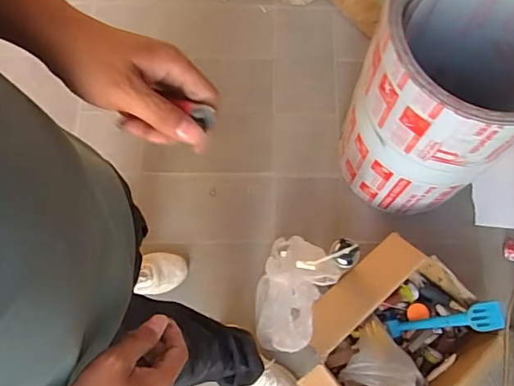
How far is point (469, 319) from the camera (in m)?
1.182
